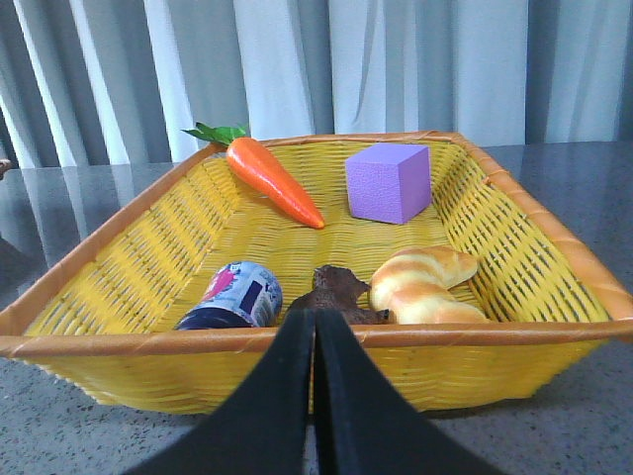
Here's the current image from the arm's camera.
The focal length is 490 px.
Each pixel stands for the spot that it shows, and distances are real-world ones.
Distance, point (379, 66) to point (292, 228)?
About 326 mm.
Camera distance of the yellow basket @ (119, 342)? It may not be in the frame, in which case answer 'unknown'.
About 195 mm.
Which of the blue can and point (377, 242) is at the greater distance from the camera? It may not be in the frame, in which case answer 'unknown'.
Point (377, 242).
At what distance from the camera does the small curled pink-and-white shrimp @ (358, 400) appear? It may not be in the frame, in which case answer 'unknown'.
unknown
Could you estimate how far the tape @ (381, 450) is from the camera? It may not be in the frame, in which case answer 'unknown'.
unknown
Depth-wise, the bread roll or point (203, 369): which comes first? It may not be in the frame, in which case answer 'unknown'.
Point (203, 369).
